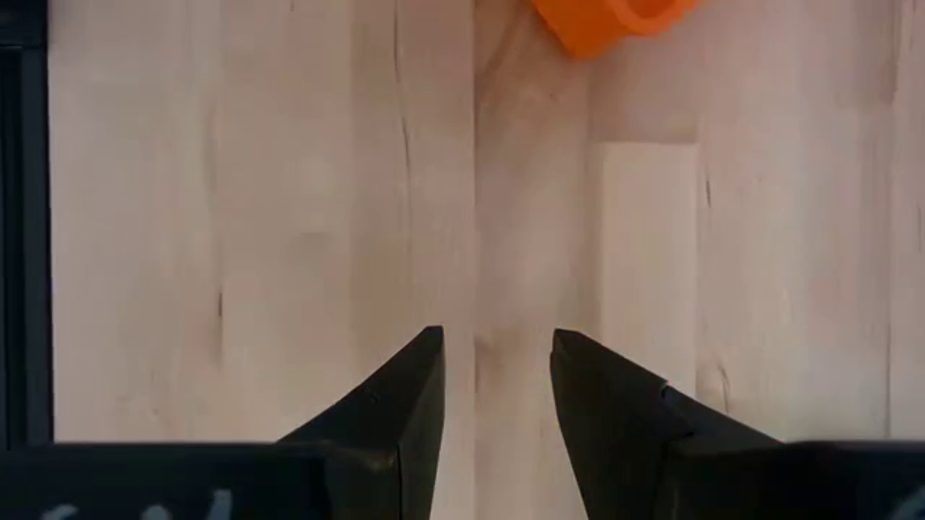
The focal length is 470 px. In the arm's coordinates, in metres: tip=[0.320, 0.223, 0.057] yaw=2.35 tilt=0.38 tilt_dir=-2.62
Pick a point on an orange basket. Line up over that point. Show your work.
Orange basket: at (588, 23)
Going straight down, the gripper lands at: (470, 314)
Error right in the picture ~ 0.033 m
Error up in the picture ~ 0.094 m
Picture right, in the arm's axes = (cos(yaw), sin(yaw)) = (cos(2.35), sin(2.35)) = (-0.703, 0.711)
Picture up, in the arm's axes = (-sin(yaw), cos(yaw)) = (-0.711, -0.703)
Move = error right * picture right + error up * picture up = 0.033 * (-0.703, 0.711) + 0.094 * (-0.711, -0.703) = (-0.090, -0.043) m
Target = tip + move = (0.320, 0.223) + (-0.090, -0.043) = (0.230, 0.180) m
Length of the move = sqrt((-0.090)**2 + (-0.043)**2) = 0.100 m
Already lined up (within 0.02 m)? 0.100 >= 0.02, so no
